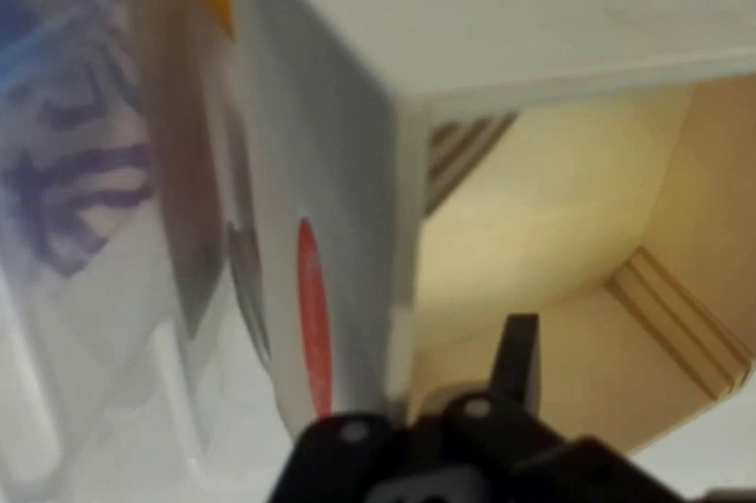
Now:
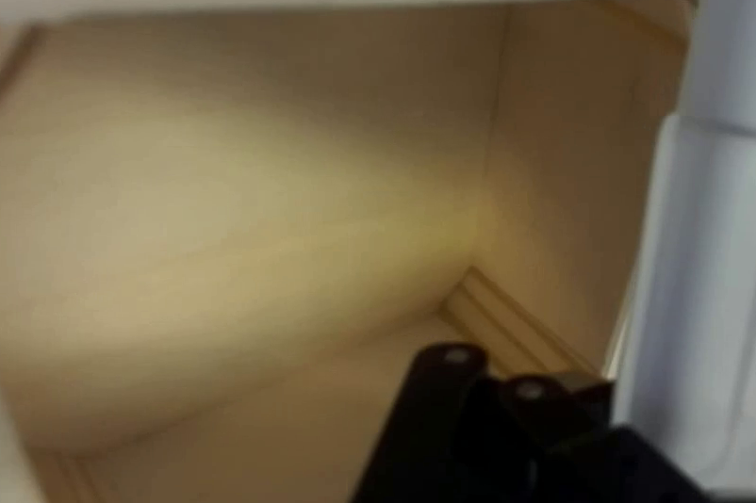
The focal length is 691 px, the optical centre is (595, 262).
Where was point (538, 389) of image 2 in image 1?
on the gripper
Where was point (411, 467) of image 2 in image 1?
on the gripper
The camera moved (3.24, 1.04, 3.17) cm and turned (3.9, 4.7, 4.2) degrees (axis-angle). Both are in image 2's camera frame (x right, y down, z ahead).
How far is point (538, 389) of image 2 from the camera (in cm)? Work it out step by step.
Same point in image 1: it moves with the camera, so can't triangulate
Estimated depth ≈ 12.1 cm
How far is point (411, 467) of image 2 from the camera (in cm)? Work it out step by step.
Same point in image 1: it moves with the camera, so can't triangulate
Estimated depth ≈ 9.9 cm
